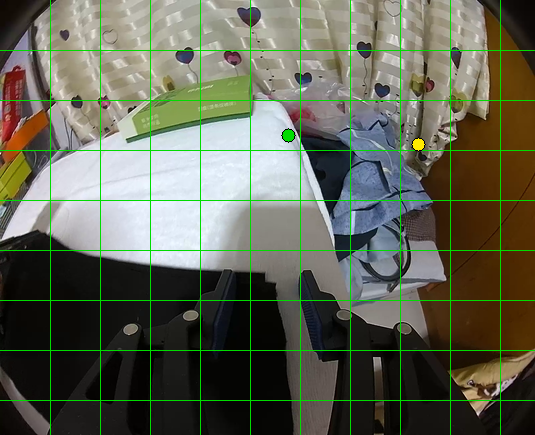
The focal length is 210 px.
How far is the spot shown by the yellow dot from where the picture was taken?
0.49m or so.
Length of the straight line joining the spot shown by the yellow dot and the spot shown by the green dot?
The distance is about 0.54m.
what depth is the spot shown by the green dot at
Depth: 0.25m.
